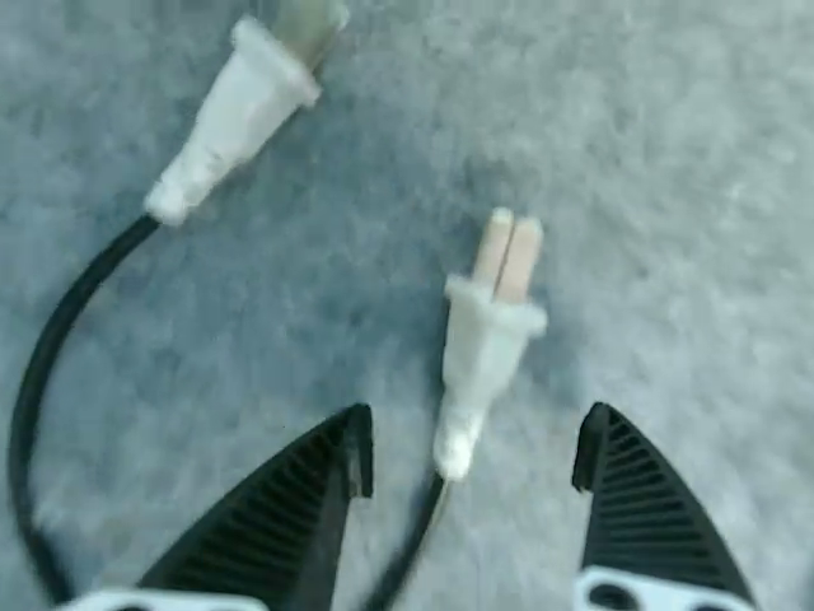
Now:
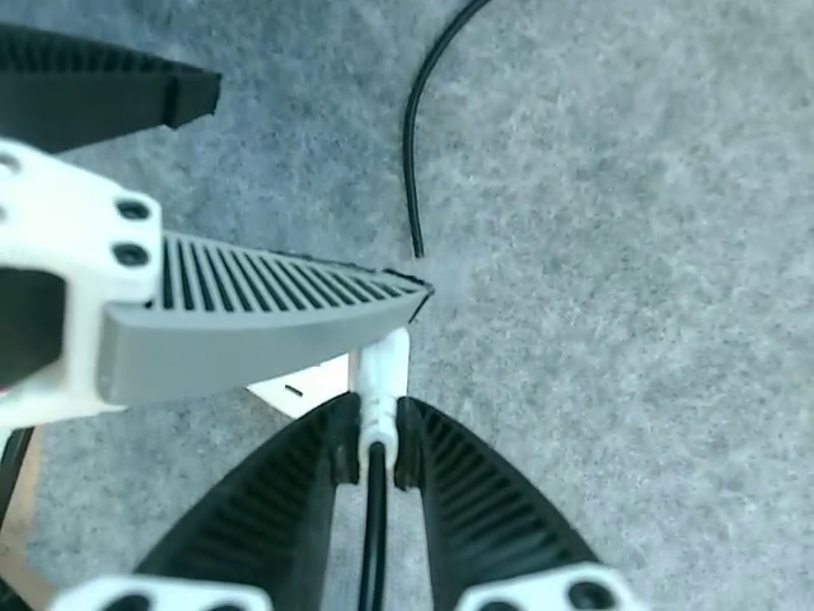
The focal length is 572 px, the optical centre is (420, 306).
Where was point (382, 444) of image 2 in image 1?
moved
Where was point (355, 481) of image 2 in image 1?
on the gripper
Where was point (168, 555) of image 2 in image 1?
on the gripper
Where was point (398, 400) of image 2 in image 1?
on the gripper
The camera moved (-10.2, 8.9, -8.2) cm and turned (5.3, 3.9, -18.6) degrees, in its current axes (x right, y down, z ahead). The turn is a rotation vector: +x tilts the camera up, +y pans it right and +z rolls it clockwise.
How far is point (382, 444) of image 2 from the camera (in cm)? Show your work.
In image 1: it moved, so can't triangulate
Depth by eye: about 12.0 cm
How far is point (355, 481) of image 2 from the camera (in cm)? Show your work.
In image 1: it moves with the camera, so can't triangulate
Depth by eye: about 11.8 cm
